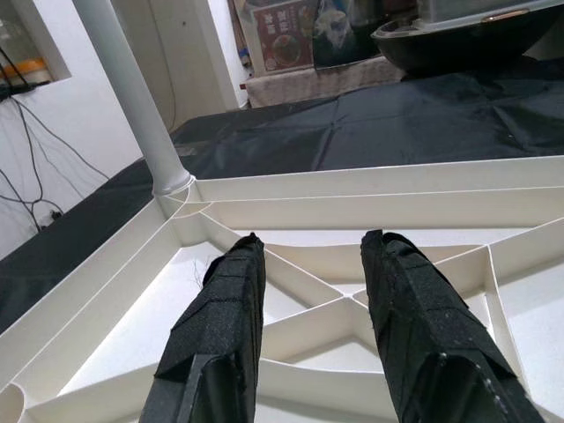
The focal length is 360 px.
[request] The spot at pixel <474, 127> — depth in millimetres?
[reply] 460 mm
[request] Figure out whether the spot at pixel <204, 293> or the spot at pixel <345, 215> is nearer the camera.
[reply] the spot at pixel <204, 293>
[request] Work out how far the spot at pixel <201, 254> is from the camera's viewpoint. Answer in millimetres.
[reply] 333 mm
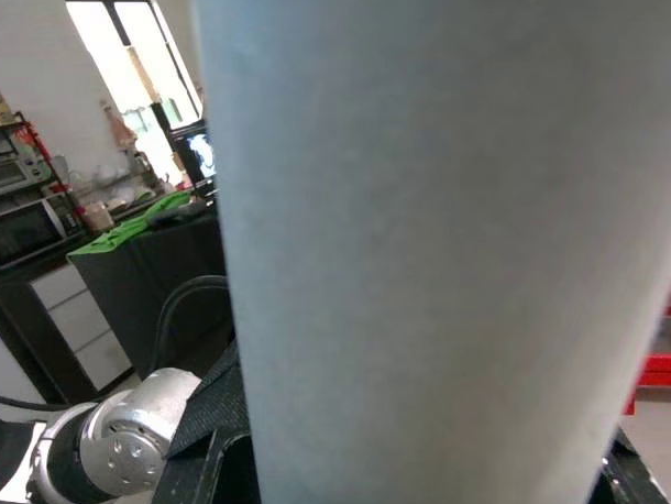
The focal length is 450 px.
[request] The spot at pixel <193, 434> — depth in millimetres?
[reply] 68 mm
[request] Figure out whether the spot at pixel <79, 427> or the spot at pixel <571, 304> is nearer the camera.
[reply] the spot at pixel <571, 304>
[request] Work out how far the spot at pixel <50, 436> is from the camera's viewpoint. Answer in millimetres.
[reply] 287 mm
